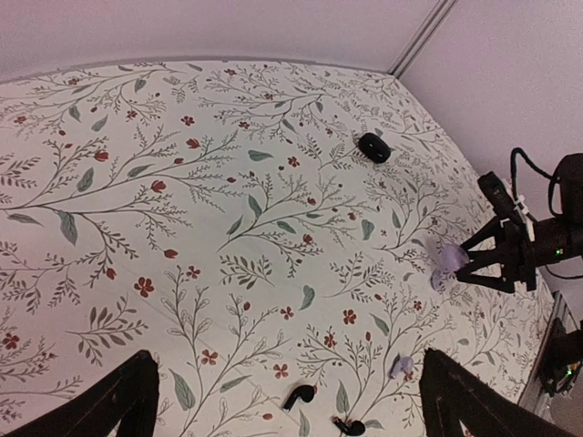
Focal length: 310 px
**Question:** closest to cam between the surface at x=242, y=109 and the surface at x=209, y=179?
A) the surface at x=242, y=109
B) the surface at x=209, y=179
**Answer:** B) the surface at x=209, y=179

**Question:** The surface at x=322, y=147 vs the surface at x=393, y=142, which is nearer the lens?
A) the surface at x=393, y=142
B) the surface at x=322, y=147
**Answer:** B) the surface at x=322, y=147

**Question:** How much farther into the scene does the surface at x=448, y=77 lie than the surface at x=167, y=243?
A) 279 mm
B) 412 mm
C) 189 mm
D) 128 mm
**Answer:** B) 412 mm

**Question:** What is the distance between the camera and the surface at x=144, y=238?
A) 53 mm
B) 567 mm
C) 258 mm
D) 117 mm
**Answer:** C) 258 mm

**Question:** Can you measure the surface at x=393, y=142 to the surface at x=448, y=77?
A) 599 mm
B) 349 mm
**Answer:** B) 349 mm

